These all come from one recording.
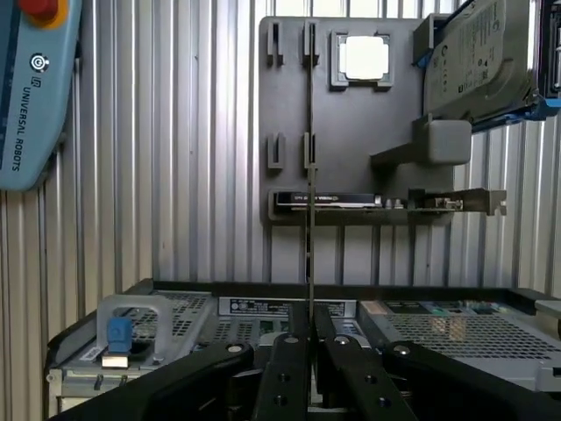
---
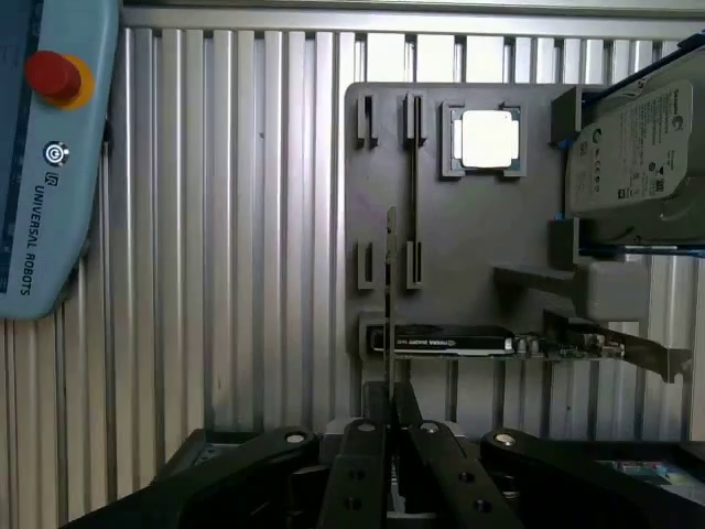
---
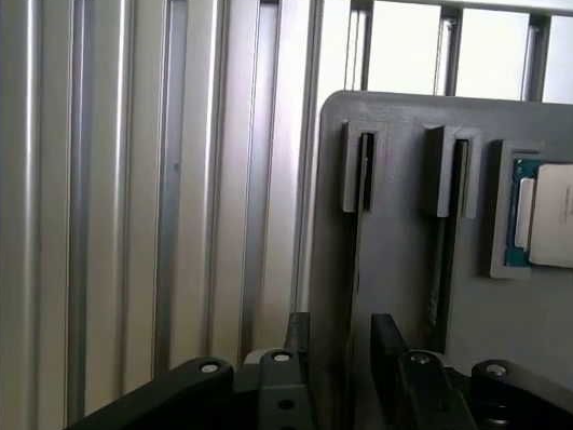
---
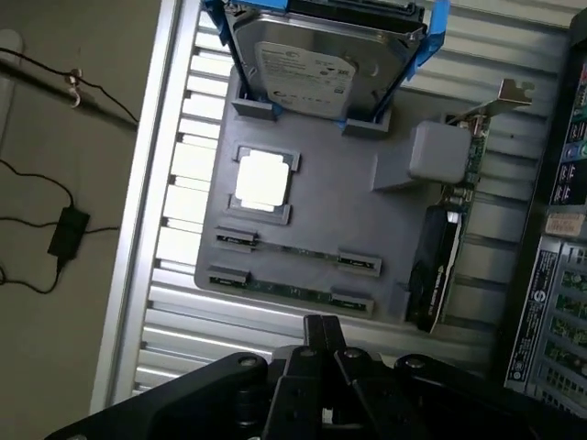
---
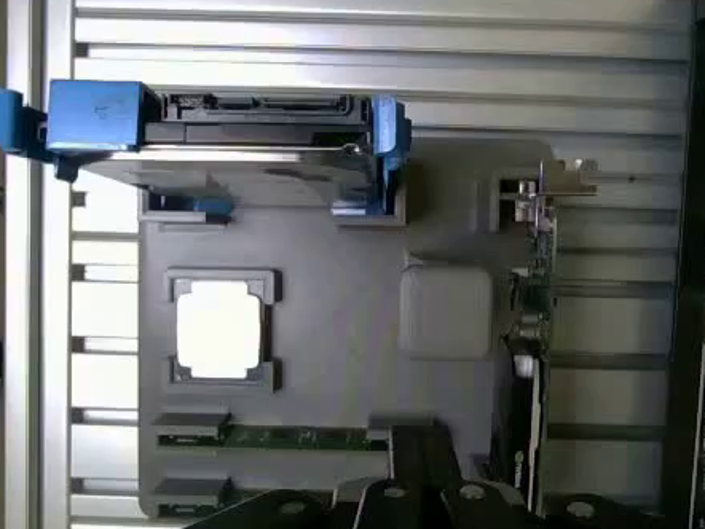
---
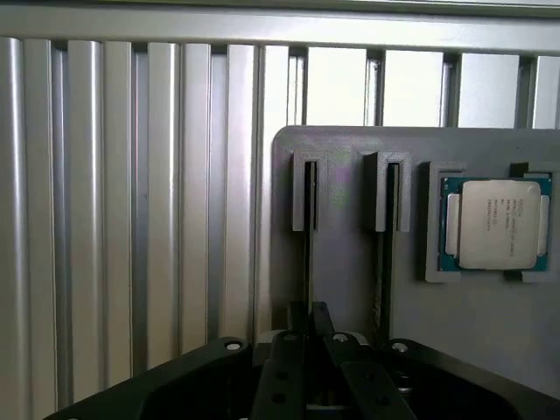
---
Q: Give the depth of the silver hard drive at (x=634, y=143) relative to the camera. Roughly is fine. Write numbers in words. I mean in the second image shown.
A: Ten inches.
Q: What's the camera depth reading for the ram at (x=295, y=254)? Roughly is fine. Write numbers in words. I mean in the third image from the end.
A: Thirteen inches.
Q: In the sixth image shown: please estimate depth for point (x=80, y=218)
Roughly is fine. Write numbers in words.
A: Seven inches.
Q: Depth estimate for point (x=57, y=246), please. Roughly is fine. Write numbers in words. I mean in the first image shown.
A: Fourteen inches.
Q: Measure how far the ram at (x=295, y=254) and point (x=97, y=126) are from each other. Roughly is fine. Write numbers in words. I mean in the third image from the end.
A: Forty-five inches.
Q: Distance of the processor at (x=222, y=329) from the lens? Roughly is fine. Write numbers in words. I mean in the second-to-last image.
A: Thirteen inches.
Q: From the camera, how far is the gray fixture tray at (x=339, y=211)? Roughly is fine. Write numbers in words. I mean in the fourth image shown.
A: Thirteen inches.
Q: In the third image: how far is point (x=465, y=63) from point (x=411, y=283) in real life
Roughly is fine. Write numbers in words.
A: Four inches.
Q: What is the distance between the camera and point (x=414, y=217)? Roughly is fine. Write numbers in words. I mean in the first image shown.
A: Fourteen inches.
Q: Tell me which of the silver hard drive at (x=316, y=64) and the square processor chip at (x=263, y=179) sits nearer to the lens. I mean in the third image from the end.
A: The silver hard drive.
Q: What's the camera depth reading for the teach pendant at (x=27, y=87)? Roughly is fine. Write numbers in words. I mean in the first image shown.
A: Twelve inches.
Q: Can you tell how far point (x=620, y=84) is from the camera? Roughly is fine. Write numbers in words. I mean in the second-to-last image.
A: Thirteen inches.
